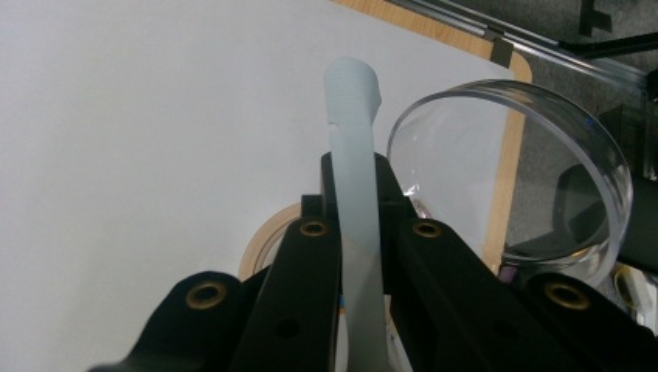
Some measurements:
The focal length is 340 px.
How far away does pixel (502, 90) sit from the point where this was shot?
9.5 cm
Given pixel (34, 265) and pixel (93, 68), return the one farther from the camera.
Pixel (93, 68)
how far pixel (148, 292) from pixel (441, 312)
22.6 cm
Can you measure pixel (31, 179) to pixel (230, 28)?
18.4 cm
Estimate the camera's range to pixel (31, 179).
23.2 cm
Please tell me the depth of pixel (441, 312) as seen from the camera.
5.7 cm
